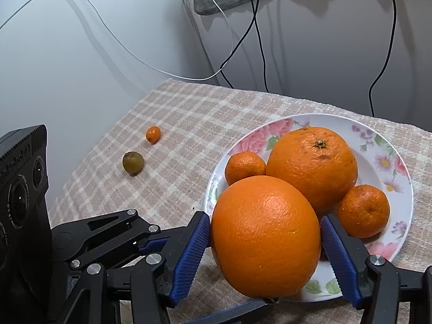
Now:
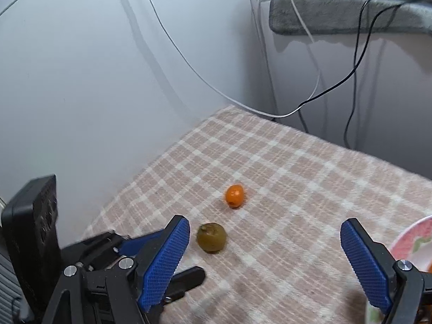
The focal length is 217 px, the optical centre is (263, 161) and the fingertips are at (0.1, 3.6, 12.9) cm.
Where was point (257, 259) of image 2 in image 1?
[159, 172]
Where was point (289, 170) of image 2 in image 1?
[194, 111]
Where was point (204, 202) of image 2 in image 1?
[136, 144]
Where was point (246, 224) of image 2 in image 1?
[157, 152]
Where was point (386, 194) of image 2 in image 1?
[265, 115]
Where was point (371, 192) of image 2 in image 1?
[252, 115]
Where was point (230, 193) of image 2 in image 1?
[148, 132]
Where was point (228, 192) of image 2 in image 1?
[147, 132]
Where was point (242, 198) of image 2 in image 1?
[158, 135]
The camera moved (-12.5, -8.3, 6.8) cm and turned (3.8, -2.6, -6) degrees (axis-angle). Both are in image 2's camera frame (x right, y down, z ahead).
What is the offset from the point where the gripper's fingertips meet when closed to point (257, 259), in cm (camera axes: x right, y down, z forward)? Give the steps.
Same point in image 1: (159, 172)
Lens distortion: too large to triangulate
Depth by eye ≈ 20.9 cm
Right of the camera ≈ -0.7 cm
Down from the camera ≈ 10.1 cm
Offset = (right, down, depth) - fingertips = (-0.7, 10.1, 20.9) - (0.1, 3.6, 12.9) = (-0.8, 6.5, 8.0) cm
Between the fingers? no
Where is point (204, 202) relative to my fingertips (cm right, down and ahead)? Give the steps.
Same point in image 1: (136, 144)
Lens distortion: too large to triangulate
Depth by eye ≈ 27.4 cm
Right of the camera ≈ -7.7 cm
Down from the camera ≈ 5.3 cm
Offset = (right, down, depth) - fingertips = (-7.7, 5.3, 27.4) - (0.1, 3.6, 12.9) = (-7.8, 1.7, 14.5) cm
Between the fingers? no
